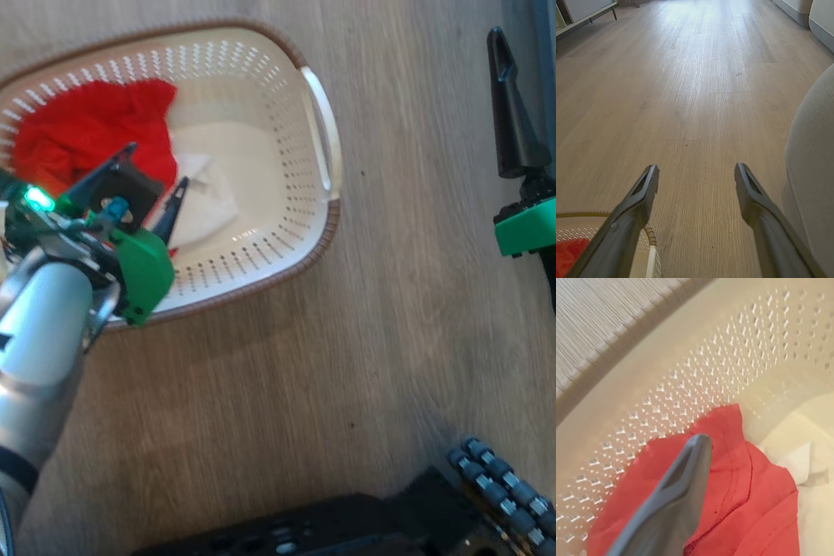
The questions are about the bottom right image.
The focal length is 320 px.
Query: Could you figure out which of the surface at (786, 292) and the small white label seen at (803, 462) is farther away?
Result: the small white label seen at (803, 462)
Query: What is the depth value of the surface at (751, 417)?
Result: 302 mm
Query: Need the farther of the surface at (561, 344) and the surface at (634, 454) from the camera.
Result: the surface at (561, 344)
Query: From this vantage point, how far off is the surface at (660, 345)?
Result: 205 mm
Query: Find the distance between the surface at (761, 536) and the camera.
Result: 235 mm
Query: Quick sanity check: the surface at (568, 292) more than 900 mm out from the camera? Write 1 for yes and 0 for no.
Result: 0
